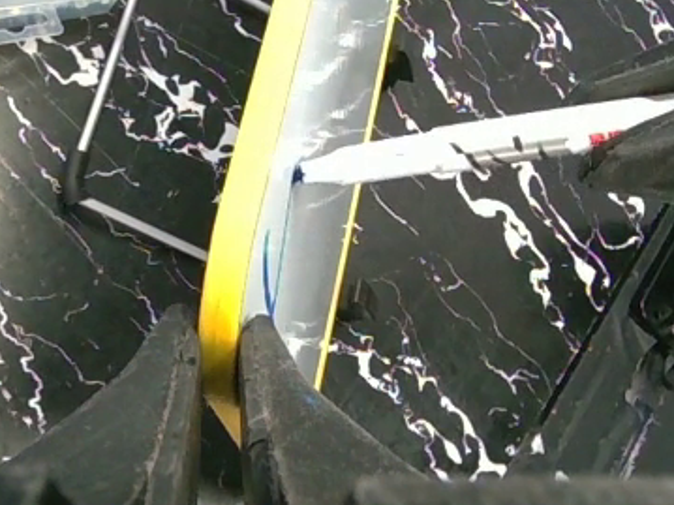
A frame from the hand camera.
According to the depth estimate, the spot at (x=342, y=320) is 43.3 centimetres from the camera.
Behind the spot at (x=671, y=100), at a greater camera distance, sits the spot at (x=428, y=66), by 33.2 centimetres.
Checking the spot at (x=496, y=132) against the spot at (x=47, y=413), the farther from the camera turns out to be the spot at (x=47, y=413).
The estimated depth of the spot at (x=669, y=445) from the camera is 55.6 centimetres.
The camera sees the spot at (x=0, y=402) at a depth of 33.1 centimetres.
